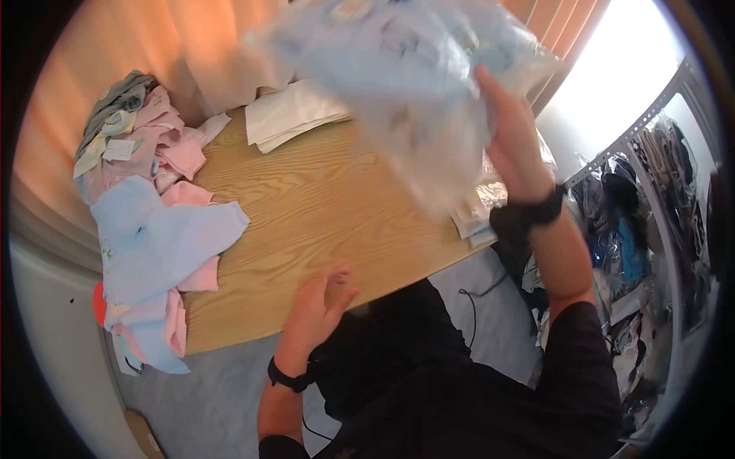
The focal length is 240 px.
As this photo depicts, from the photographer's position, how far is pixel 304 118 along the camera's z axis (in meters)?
0.48

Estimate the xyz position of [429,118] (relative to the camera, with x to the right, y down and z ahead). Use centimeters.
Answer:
(5.1, -8.8, 18.4)

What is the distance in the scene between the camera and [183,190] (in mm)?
378

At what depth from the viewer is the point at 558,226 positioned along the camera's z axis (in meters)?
0.21

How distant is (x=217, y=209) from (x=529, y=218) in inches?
19.99

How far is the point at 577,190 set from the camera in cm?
63.7

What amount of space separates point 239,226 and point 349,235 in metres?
0.21

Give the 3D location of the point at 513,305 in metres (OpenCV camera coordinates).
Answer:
(0.803, 0.475, 1.082)

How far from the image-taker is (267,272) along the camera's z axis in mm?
380

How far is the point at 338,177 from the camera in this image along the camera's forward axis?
1.526 ft

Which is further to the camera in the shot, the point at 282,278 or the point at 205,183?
the point at 205,183

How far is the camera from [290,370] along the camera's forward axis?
277mm

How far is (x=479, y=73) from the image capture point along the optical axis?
191mm

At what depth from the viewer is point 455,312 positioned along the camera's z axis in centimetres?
110.2

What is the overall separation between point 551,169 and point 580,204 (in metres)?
0.39

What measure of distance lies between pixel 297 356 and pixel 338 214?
0.26 m

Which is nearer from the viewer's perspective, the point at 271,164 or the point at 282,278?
the point at 282,278

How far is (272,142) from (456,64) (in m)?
0.42

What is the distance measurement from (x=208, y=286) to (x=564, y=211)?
56.6 cm

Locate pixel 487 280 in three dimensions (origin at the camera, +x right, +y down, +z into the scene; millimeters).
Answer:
(681, 344, 1219)
